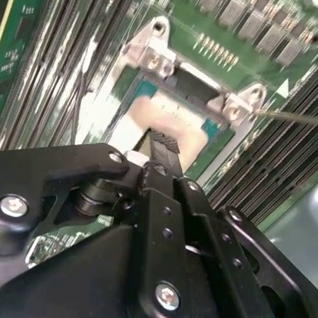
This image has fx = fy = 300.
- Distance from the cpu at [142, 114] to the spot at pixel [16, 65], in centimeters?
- 6.4 cm.
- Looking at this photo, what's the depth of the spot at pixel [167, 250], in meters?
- 0.078 m.
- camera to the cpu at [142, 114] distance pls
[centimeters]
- 15.0 cm.
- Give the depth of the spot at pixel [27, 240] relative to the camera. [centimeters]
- 6.9 cm.
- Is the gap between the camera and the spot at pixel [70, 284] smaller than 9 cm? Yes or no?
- Yes.
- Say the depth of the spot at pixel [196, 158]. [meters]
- 0.164 m.
